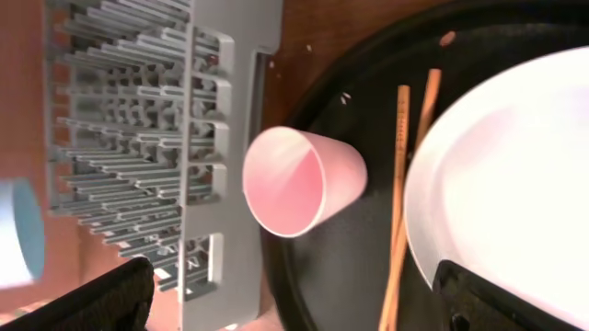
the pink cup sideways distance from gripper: right: 0.009 m
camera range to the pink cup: 0.246 m
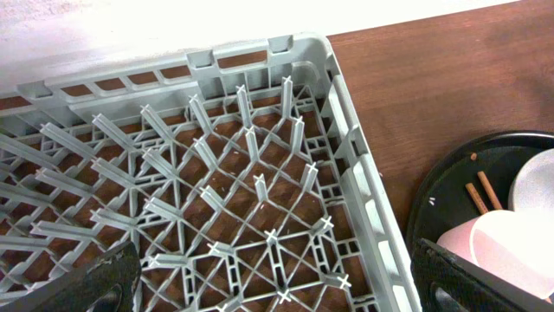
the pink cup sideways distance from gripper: right: 0.211 m
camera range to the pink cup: 0.261 m
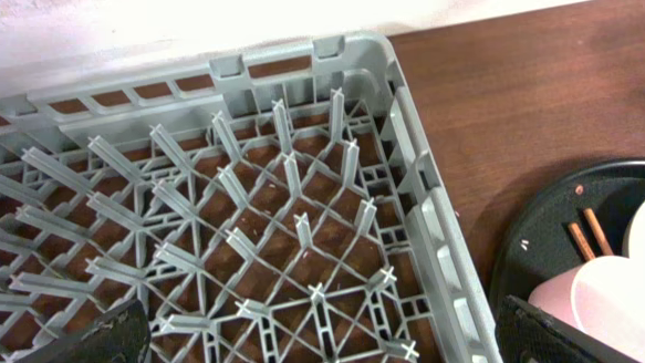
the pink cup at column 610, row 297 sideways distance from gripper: right: 0.209 m
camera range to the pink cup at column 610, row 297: 0.260 m
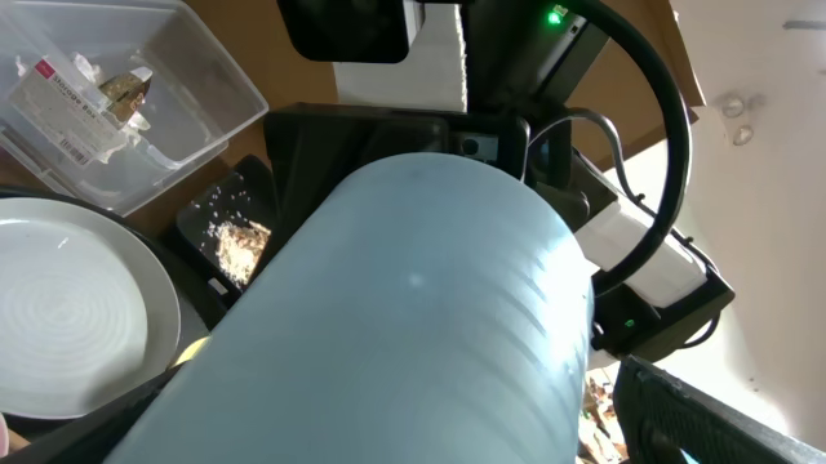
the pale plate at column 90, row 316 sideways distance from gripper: left: 0.276 m
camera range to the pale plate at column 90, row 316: 0.354 m
